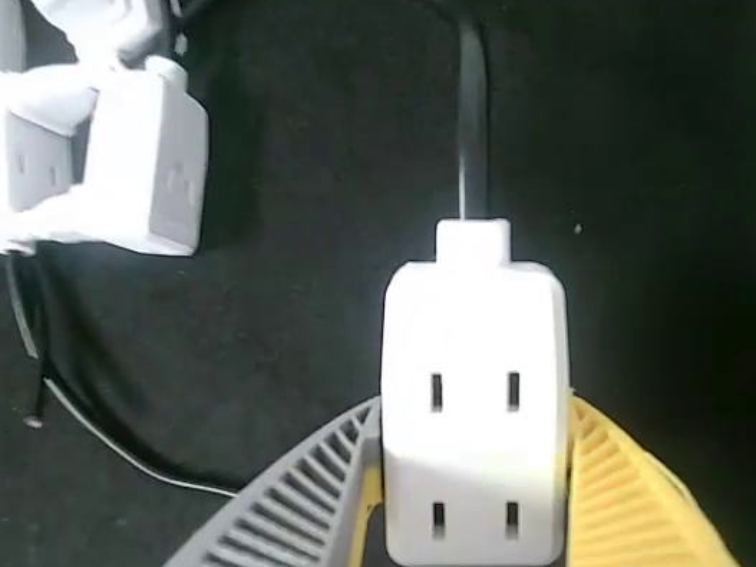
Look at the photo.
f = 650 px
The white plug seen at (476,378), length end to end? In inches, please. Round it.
about 2 inches
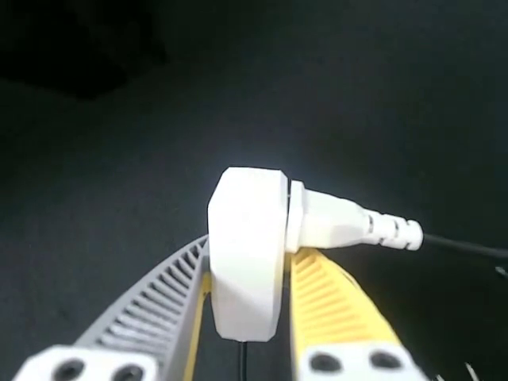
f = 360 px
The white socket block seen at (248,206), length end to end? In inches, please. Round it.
about 2 inches
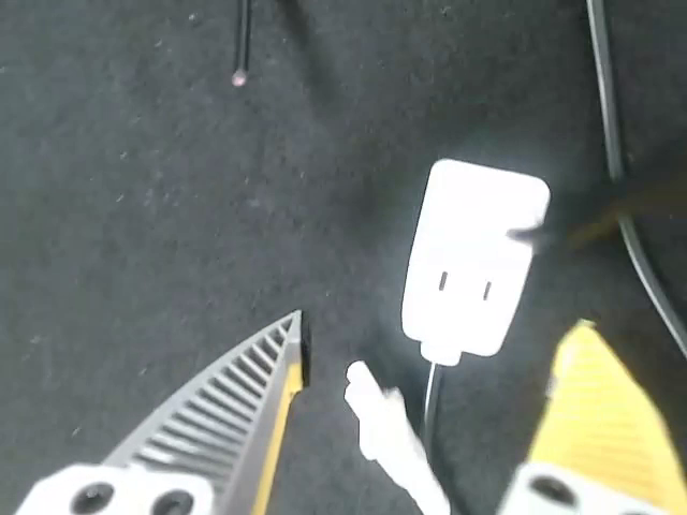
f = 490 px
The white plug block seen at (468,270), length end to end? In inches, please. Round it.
about 2 inches
